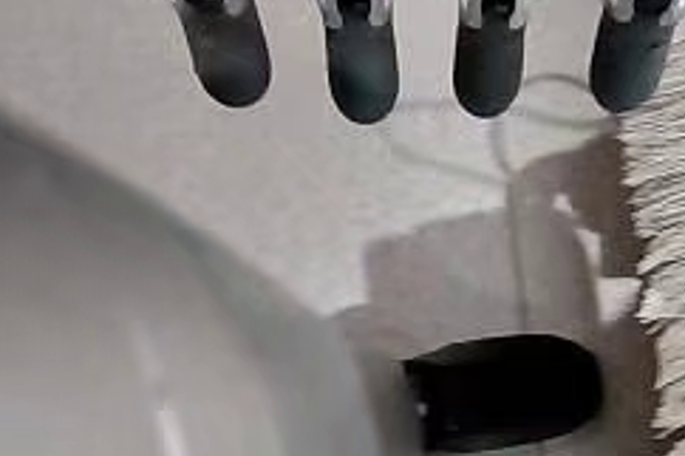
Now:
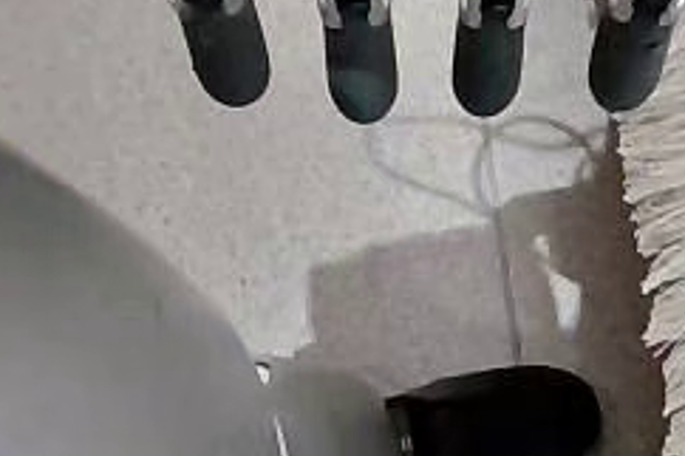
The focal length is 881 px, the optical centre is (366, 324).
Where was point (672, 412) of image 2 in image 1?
[665, 385]
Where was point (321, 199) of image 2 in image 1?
[337, 169]
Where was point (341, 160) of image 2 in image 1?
[357, 130]
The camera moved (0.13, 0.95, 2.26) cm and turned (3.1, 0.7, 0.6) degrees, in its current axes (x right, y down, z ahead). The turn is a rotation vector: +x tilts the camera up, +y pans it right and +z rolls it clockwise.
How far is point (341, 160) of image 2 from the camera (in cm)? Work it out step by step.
Match in image 1: (357, 130)
Lens distortion: small
Corrected for the turn = (357, 130) rotated by (-3.1, -0.7, -0.6) degrees = (345, 180)
Disparity in y = 180 - 160 = 20 px
Pixels from centre = 180 - 324 = -144 px
Depth = (focal length × move down - pixels from centre × move ahead) / disparity = (881 × 0.95 - (-144) × 2.26) / 20 = (836.95 - (-325.44)) / 20 = 1162.39 / 20 = 58.1 cm
